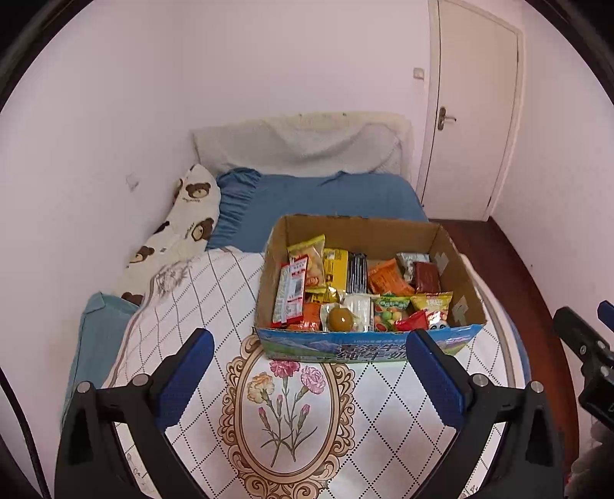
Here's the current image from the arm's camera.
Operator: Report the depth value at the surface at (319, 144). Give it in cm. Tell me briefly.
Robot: Around 146.0 centimeters.
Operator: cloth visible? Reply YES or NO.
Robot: YES.
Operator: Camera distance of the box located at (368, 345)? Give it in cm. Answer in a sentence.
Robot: The camera is 29.1 centimeters from the box located at (368, 345).
